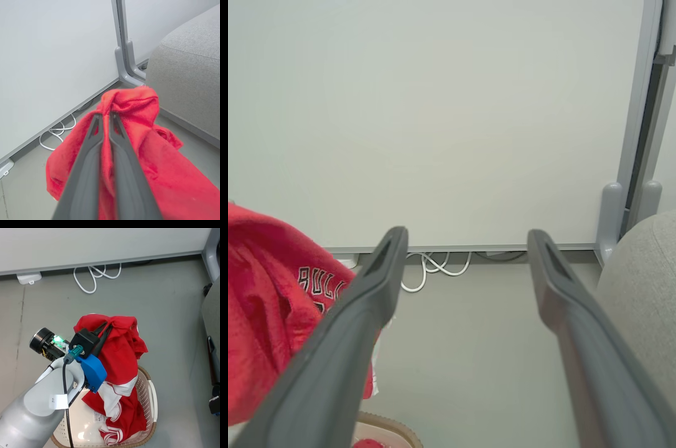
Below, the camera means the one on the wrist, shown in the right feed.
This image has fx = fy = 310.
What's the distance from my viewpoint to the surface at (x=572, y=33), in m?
0.501 metres.

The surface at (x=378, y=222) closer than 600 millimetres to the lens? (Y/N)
N.

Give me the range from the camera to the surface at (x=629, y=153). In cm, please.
59.6 centimetres, roughly.

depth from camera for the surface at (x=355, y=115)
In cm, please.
Roughly 64.1 centimetres from the viewpoint.

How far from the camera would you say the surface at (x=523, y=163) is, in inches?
I'd say 25.3 inches.

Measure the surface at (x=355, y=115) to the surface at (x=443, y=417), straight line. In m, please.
Looks like 0.597 metres.

